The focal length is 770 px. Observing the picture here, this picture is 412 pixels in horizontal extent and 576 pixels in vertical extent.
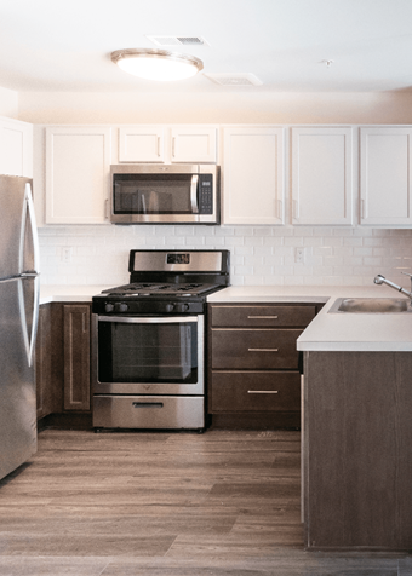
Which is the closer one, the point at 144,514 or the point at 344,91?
the point at 144,514

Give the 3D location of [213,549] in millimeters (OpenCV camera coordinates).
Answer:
(32, 1063, 3107)

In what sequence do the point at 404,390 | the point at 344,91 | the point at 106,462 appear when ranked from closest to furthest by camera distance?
the point at 404,390, the point at 106,462, the point at 344,91

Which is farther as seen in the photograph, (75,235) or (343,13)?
(75,235)

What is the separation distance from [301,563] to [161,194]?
316 centimetres

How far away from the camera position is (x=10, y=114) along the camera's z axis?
19.2ft

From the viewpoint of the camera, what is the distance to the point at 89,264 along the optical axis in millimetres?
5981

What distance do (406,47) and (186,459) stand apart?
263 centimetres

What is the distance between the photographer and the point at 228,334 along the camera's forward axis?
5142mm

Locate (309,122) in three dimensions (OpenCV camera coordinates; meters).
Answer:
(0.77, -1.23, 5.70)

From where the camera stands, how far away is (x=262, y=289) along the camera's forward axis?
5.54 metres

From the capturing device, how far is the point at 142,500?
3.75 meters

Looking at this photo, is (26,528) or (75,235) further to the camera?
(75,235)

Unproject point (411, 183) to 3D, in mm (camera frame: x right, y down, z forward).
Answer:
(1445, -737, 5352)

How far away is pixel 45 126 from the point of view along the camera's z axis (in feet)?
18.3

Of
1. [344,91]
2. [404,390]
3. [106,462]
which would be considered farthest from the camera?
[344,91]

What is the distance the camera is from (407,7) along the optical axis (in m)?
3.43

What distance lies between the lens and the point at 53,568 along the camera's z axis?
2.96 m

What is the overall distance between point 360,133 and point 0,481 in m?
3.30

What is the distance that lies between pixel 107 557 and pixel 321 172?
3263 millimetres

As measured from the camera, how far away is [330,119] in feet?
18.7

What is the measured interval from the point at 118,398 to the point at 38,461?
811 millimetres

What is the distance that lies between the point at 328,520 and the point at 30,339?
1.99 m
